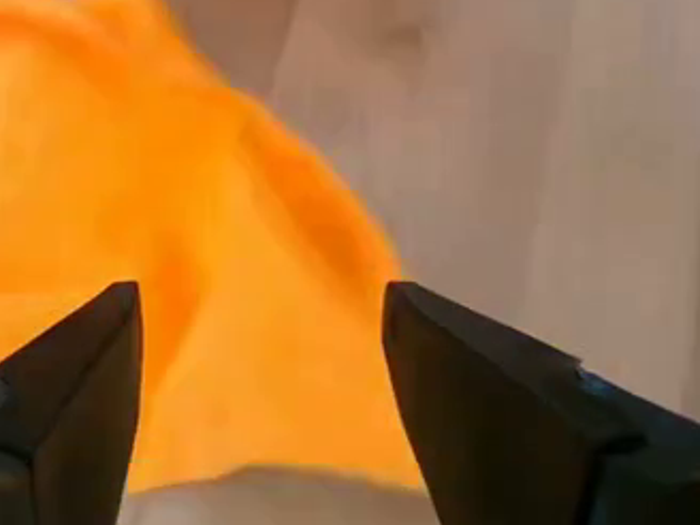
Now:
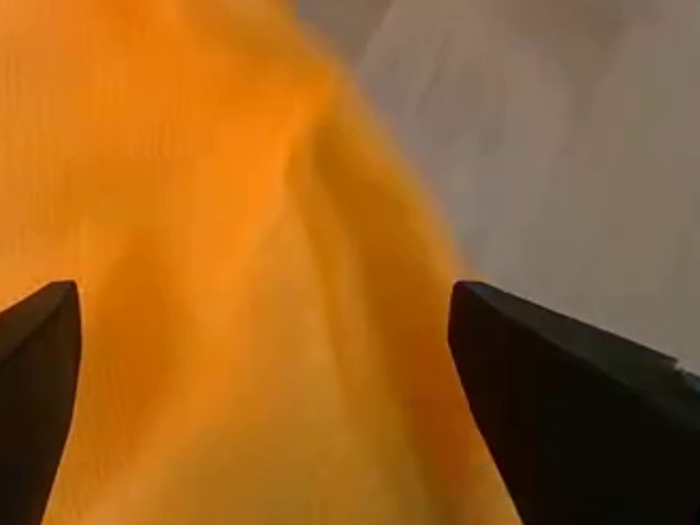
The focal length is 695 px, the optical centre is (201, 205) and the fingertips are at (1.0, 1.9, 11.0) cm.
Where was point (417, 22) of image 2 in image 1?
[299, 69]
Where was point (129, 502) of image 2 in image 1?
[178, 383]
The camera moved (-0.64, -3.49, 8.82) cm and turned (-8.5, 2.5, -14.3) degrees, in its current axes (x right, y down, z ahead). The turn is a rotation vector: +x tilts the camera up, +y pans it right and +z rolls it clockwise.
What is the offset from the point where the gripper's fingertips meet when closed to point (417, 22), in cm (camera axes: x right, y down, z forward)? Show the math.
Same point in image 1: (299, 69)
Lens distortion: small
With the camera's turn undone = (299, 69) rotated by (8.5, -2.5, 14.3) degrees = (316, -14)
Shift in x = 316 − 417 = -101 px
Pixels from centre = 316 − 201 = 115 px
Depth = (focal length × move right − pixels from centre × move ahead) ÷ shift = (695 × (-0.64) − 115 × 8.82) ÷ (-101) = (-444.8 − 1014.3) ÷ (-101) = -1459.1 ÷ (-101) = 14.4 cm
Right of the camera = (x − centre x) × depth ÷ focal length = (417 − 201) × 14.4 ÷ 695 = 4.5 cm
Down from the camera = (y − centre y) × depth ÷ focal length = (22 − 205) × 14.4 ÷ 695 = -3.8 cm
Offset = (right, down, depth) − fingertips = (4.5, -3.8, 14.4) − (1.0, 1.9, 11.0) = (3.5, -5.7, 3.4) cm
Between the fingers? no
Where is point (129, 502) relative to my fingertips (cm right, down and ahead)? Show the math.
Same point in image 1: (178, 383)
Lens distortion: small
With the camera's turn undone = (178, 383) rotated by (8.5, -2.5, 14.3) degrees = (119, 263)
Shift in y = 263 − 502 = -239 px
Pixels from centre = 263 − 205 = 58 px
Depth = (focal length × move down − pixels from centre × move ahead) ÷ shift = (695 × (-3.49) − 58 × 8.82) ÷ (-239) = (-2425.55 − 511.56) ÷ (-239) = -2937.11 ÷ (-239) = 12.3 cm
Right of the camera = (x − centre x) × depth ÷ focal length = (129 − 201) × 12.3 ÷ 695 = -1.3 cm
Down from the camera = (y − centre y) × depth ÷ focal length = (502 − 205) × 12.3 ÷ 695 = 5.3 cm
Offset = (right, down, depth) − fingertips = (-1.3, 5.3, 12.3) − (1.0, 1.9, 11.0) = (-2.3, 3.4, 1.3) cm
Between the fingers? no
